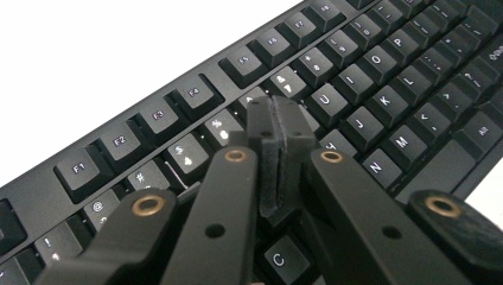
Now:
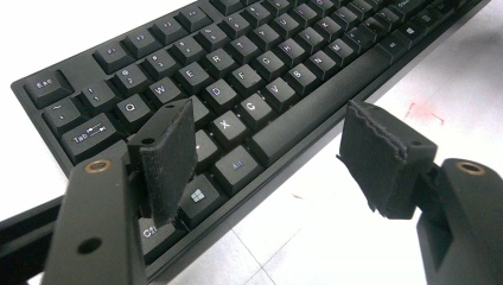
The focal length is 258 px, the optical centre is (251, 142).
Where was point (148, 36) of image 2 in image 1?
[131, 137]
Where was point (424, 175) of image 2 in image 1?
on the gripper
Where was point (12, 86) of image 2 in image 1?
out of view
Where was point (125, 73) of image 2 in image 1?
[97, 207]
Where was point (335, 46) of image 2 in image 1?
[399, 140]
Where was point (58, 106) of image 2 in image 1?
[2, 272]
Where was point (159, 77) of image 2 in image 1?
hidden
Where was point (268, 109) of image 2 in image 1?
[303, 265]
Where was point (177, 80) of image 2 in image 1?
hidden
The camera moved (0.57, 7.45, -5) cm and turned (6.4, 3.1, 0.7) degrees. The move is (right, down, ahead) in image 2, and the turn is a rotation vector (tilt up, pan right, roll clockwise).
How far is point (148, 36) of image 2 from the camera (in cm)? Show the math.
Match in image 1: (131, 137)
Lens distortion: small
With the camera's turn undone = (131, 137) rotated by (-6.4, -3.1, -0.7) degrees = (113, 168)
Shift in y = 168 - 36 = 132 px
Pixels from centre = 168 - 142 = 26 px
Depth = (focal length × move down - pixels from centre × move ahead) / shift = (258 × 7.45 - 26 × (-5)) / 132 = (1922.1 - (-130)) / 132 = 2052.1 / 132 = 15.5 cm
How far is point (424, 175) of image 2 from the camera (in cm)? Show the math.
Match in image 1: it moves with the camera, so can't triangulate
Estimated depth ≈ 6.2 cm
